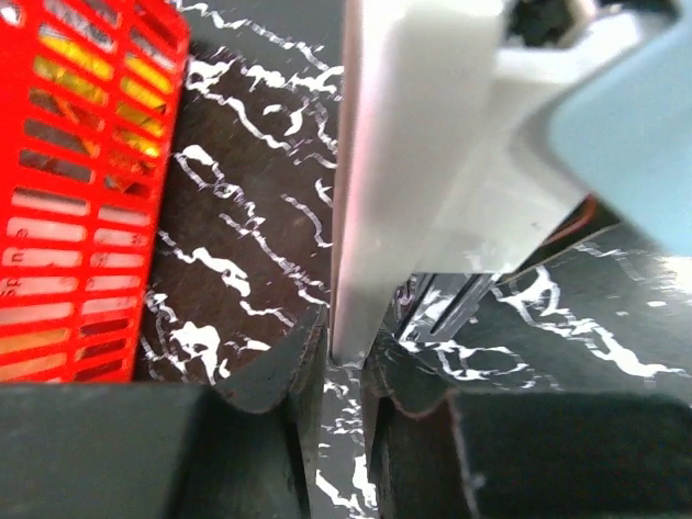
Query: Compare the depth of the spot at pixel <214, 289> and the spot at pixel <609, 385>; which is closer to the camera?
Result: the spot at pixel <609, 385>
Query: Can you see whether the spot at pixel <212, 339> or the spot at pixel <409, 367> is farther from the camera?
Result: the spot at pixel <212, 339>
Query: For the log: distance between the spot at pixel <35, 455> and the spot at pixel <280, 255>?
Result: 24.6cm
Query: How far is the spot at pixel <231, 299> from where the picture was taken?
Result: 28.8cm
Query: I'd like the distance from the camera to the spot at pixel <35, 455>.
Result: 3.1cm
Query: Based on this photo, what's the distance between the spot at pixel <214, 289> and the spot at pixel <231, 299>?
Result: 1.5cm
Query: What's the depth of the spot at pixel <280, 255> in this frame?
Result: 27.6cm
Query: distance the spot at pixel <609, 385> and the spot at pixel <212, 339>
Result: 23.7cm
